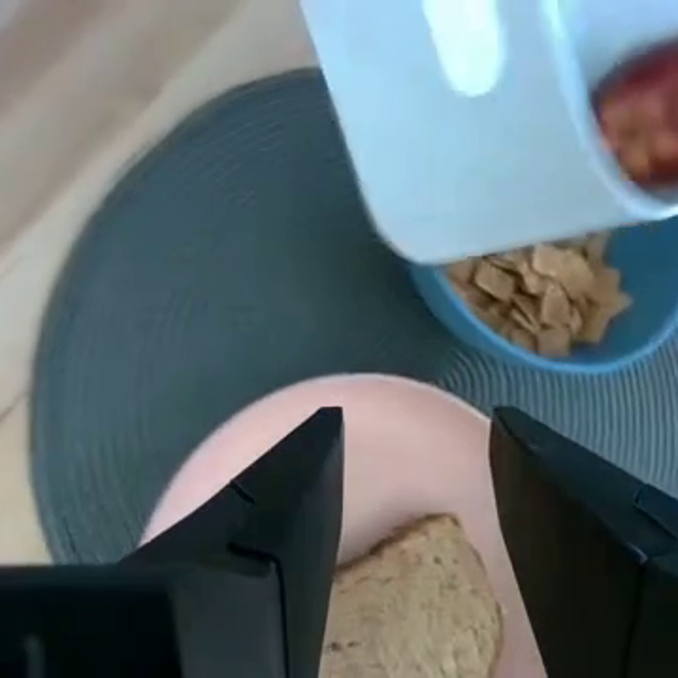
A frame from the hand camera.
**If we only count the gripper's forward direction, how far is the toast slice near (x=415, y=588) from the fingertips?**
about 0.12 m

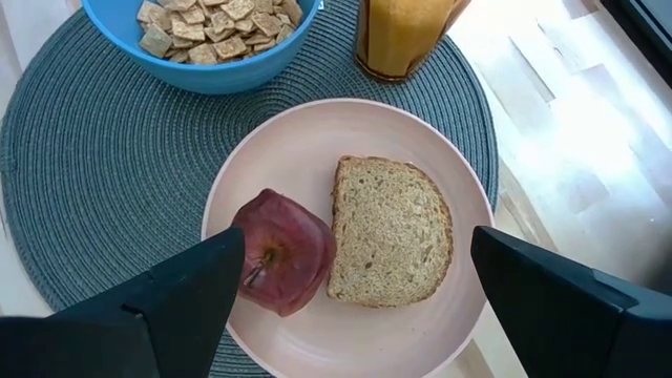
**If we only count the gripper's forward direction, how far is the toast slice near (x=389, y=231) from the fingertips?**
about 0.11 m

